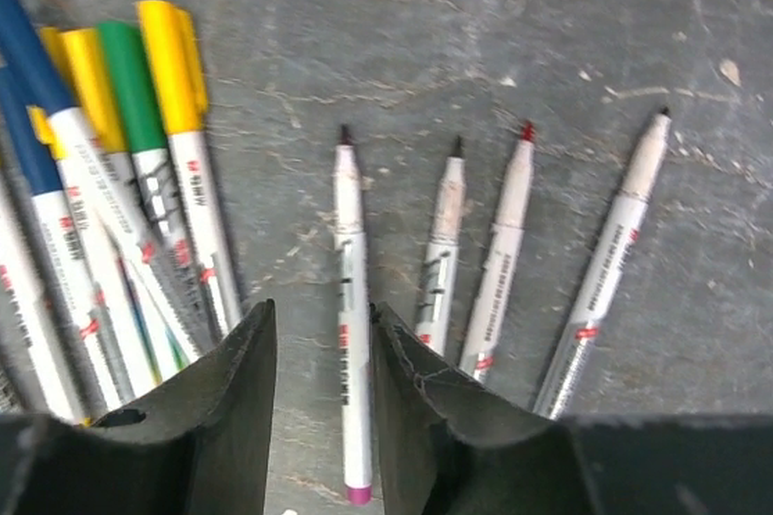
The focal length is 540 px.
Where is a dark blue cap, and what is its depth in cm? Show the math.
Position in the image: (3, 17)
Opposite edges: (3, 58), (39, 38)
Span in the image = sqrt((39 - 3)^2 + (58 - 38)^2) = 41 px
Actual span ≈ 1.2 cm
Distance from the camera = focal length * actual span / span in the image = 540 * 1.2 / 41 = 15.8 cm
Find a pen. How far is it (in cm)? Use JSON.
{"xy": [616, 239], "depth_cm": 18.3}
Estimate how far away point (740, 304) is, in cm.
19.7
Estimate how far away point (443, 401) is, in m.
0.083
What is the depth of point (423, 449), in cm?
6.6
